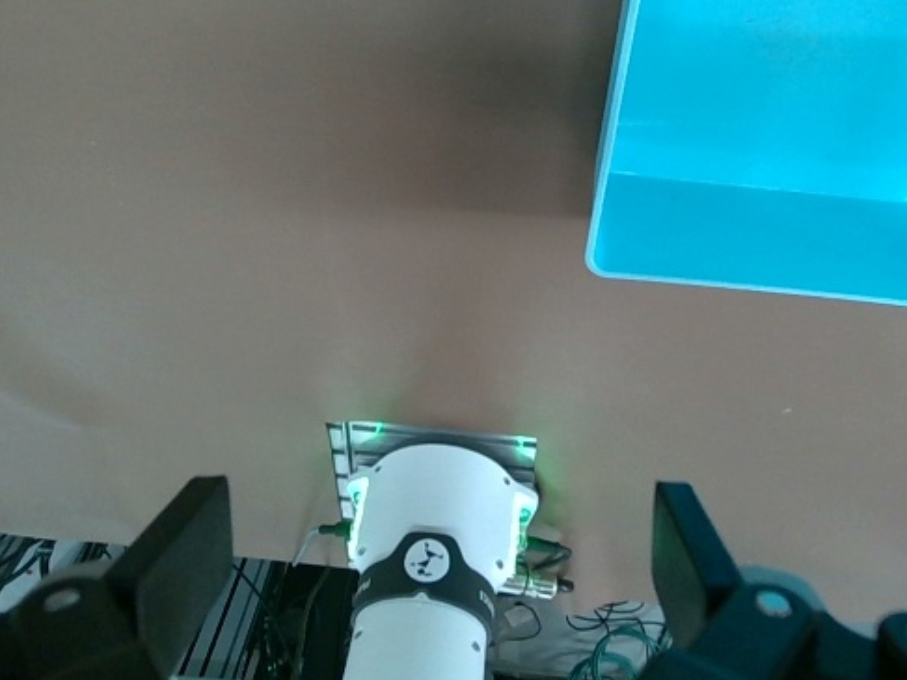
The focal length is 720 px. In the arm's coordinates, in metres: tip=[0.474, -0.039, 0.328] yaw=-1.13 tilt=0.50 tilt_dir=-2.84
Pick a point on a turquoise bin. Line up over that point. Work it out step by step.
Turquoise bin: pixel (850, 94)
Where the gripper would land: (512, 23)
Error right in the picture: about 0.210 m
Error up in the picture: about -0.040 m
Picture right, in the arm's axes = (cos(yaw), sin(yaw)) = (cos(-1.13), sin(-1.13)) = (0.427, -0.904)
Picture up, in the arm's axes = (-sin(yaw), cos(yaw)) = (0.904, 0.427)
Move = error right * picture right + error up * picture up = 0.210 * (0.427, -0.904) + (-0.040) * (0.904, 0.427) = (0.054, -0.207) m
Target = tip + move = (0.474, -0.039) + (0.054, -0.207) = (0.528, -0.246) m
Length of the move = sqrt(0.054^2 + (-0.207)^2) = 0.214 m
Lined up already (within 0.02 m)? 0.214 >= 0.02, so no
